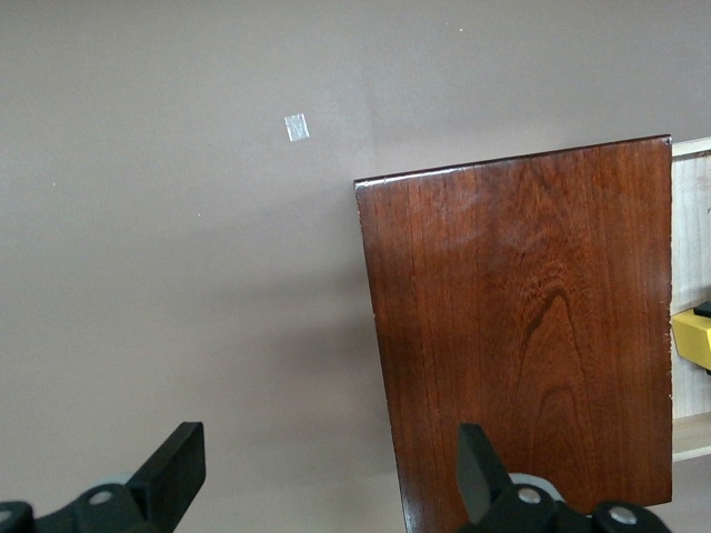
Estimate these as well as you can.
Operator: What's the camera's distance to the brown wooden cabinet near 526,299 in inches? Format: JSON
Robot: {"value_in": 14.2}
